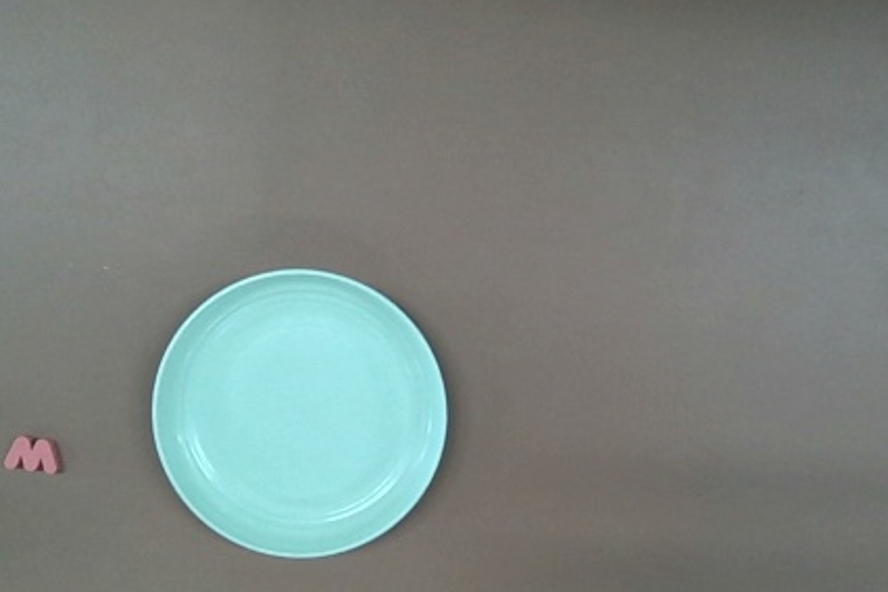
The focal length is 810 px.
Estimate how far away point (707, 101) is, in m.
0.56
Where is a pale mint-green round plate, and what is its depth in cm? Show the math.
Location: (301, 392)
Opposite edges: (197, 311), (404, 517)
Size in pixels = sqrt((404 - 197)**2 + (517 - 311)**2) = 292 px
True size ~ 20.0 cm
Distance = focal length * true size / size in pixels = 810 * 20.0 / 292 = 55.5 cm
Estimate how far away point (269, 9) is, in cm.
54.2
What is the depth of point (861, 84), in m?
0.56
